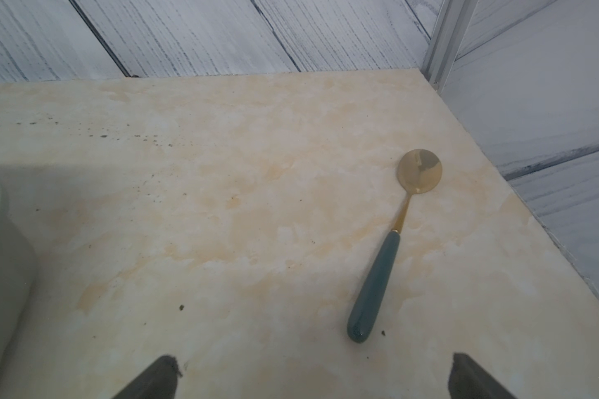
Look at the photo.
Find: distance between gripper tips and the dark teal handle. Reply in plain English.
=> Something like 100 millimetres.
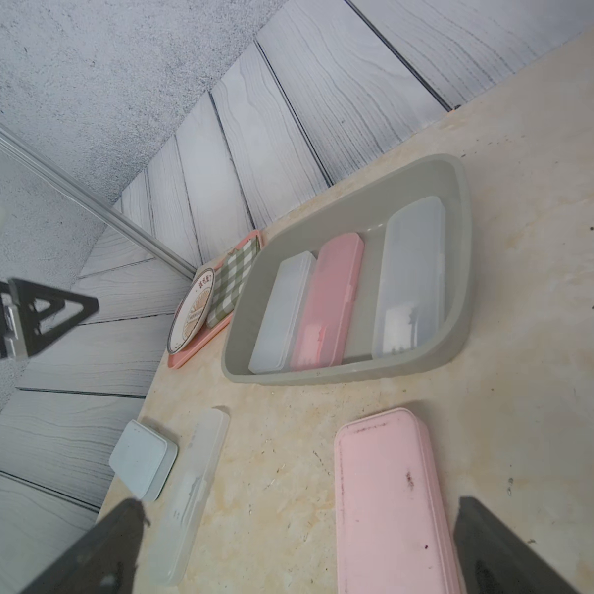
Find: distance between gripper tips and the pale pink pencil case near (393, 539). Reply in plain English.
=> Something like 201 millimetres.
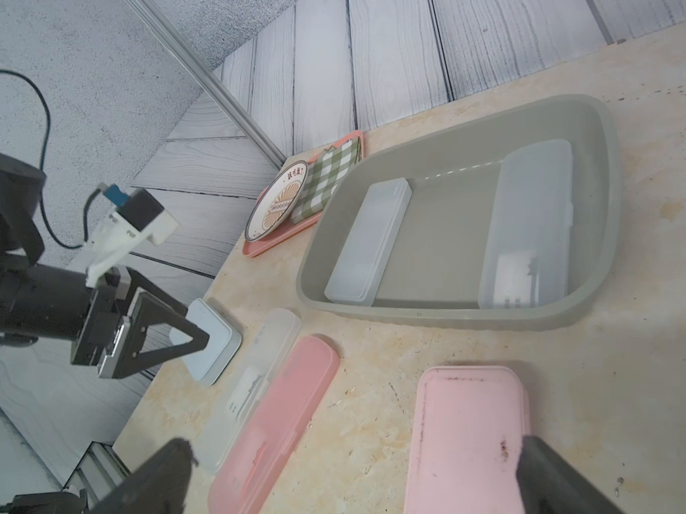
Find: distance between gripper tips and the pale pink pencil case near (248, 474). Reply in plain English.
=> Something like 353 millimetres.
